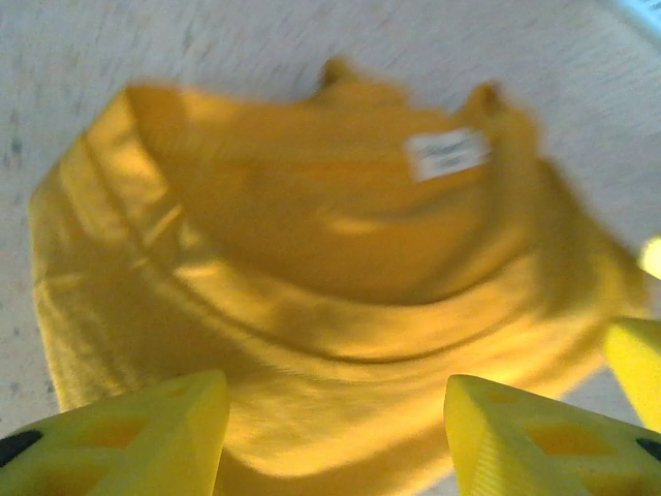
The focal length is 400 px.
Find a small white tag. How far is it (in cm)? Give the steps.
Location: (444, 154)
Endpoints: (443, 133), (453, 173)
Span in the image = √((453 - 443)² + (173 - 133)²) = 41 px
Real span ≈ 1.6 cm
Depth = focal length · real span / span in the image = 400 · 1.6 / 41 = 15.6 cm
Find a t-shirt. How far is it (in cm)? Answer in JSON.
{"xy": [347, 247], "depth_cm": 12.0}
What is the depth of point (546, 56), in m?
0.300
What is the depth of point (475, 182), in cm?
14.9
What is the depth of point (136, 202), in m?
0.109
